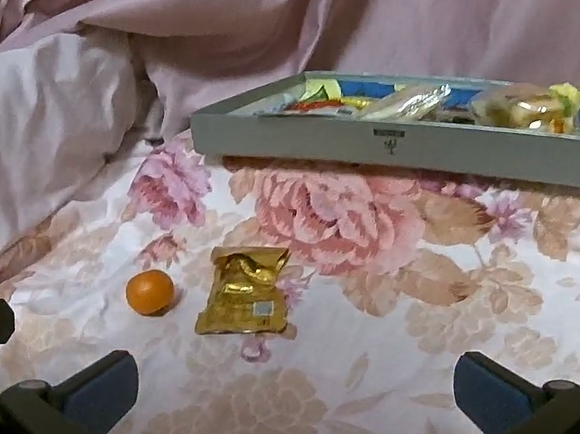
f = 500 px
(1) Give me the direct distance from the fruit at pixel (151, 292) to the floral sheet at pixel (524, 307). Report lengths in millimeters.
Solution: My estimate is 256 mm.
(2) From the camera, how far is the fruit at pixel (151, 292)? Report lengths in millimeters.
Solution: Close to 334 mm.
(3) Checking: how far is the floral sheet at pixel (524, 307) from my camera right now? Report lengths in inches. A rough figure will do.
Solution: 12 in from the camera.
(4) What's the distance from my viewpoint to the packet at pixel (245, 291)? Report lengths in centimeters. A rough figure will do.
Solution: Around 35 cm.
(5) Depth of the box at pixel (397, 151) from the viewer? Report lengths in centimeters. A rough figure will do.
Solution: It's about 35 cm away.
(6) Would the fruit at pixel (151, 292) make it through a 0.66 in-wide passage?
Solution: no
